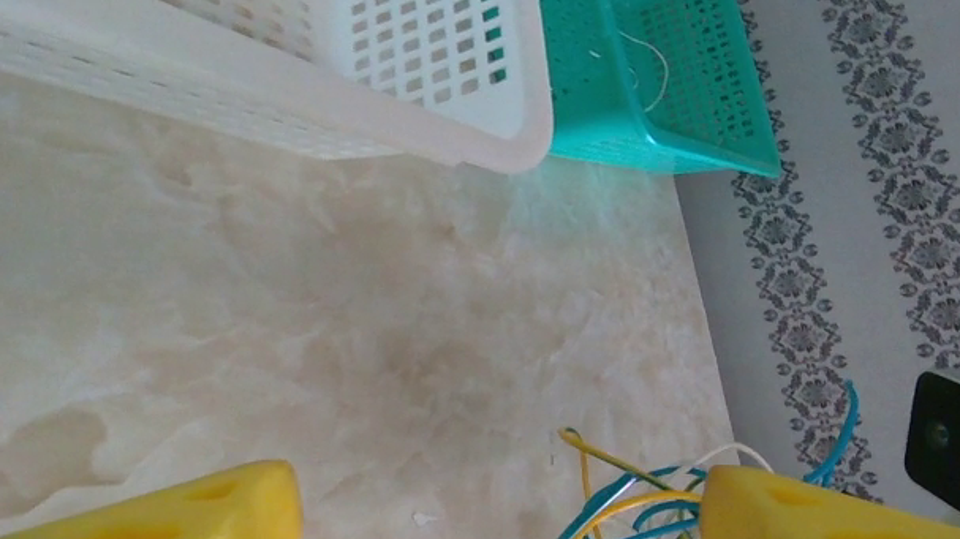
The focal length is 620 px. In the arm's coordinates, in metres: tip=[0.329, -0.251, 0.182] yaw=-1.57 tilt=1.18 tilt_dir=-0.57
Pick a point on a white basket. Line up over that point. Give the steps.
White basket: at (290, 16)
Spot straight below the gripper: (66, 521)
Offset right in the image ≈ 0.030 m
Offset up in the image ≈ 0.223 m
Image right, in the arm's axes = (cos(yaw), sin(yaw)) = (cos(-1.57), sin(-1.57)) = (0.001, -1.000)
Image up, in the arm's axes = (-sin(yaw), cos(yaw)) = (1.000, 0.001)
Move = offset right × image right + offset up × image up = 0.030 × (0.001, -1.000) + 0.223 × (1.000, 0.001) = (0.223, -0.030) m
Target = tip + move = (0.329, -0.251) + (0.223, -0.030) = (0.552, -0.281) m
Length of the move = √(0.223² + (-0.030)²) = 0.225 m
Lined up before moving (within 0.02 m)? 0.225 ≥ 0.02, so no
